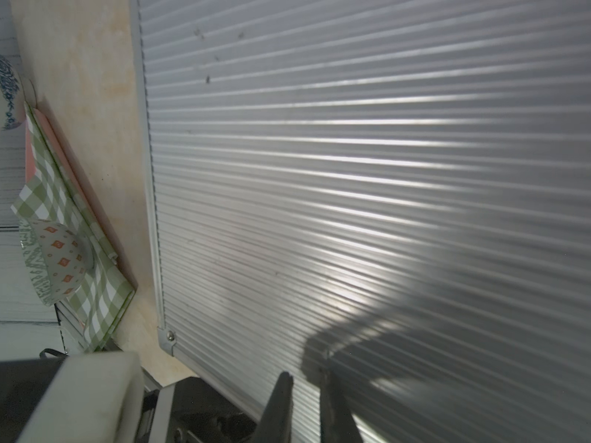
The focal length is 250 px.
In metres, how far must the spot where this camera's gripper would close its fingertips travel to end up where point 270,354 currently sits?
0.019

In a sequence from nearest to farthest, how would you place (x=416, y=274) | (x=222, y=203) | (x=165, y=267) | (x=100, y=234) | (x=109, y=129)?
1. (x=416, y=274)
2. (x=222, y=203)
3. (x=165, y=267)
4. (x=109, y=129)
5. (x=100, y=234)

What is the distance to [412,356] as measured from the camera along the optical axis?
69 millimetres

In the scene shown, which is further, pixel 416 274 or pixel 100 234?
pixel 100 234

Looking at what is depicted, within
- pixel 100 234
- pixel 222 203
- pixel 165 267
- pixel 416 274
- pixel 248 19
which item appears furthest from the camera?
pixel 100 234

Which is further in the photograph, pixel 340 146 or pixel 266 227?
pixel 266 227

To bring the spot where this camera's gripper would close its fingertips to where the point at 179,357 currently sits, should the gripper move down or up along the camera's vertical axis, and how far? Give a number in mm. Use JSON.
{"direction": "down", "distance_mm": 22}

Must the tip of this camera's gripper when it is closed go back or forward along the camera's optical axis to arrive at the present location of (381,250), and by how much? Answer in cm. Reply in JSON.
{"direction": "back", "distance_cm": 2.4}

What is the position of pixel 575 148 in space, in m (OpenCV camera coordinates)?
(0.053, -0.013, 0.044)

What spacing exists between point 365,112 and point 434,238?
36mm

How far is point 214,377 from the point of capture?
133 mm

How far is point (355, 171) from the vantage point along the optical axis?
2.78 inches

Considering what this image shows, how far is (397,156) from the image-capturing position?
0.063 metres

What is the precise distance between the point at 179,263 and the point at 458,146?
0.132m

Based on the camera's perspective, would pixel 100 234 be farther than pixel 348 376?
Yes

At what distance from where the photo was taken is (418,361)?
68mm

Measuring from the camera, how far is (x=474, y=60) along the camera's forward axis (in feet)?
0.168

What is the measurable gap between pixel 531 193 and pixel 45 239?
1.565ft

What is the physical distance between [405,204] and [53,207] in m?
0.521

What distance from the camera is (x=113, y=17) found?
22.2cm

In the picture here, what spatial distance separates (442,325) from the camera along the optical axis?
63mm

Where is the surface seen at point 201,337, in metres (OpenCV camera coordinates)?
(-0.049, 0.057, 0.133)

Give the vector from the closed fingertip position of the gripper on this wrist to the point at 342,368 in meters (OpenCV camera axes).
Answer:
(0.010, -0.006, -0.010)

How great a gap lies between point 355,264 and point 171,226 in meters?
0.102

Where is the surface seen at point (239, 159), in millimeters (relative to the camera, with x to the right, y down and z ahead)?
(-21, -22, 98)

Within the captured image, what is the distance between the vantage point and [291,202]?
8.6 cm

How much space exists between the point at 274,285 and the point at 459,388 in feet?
0.211
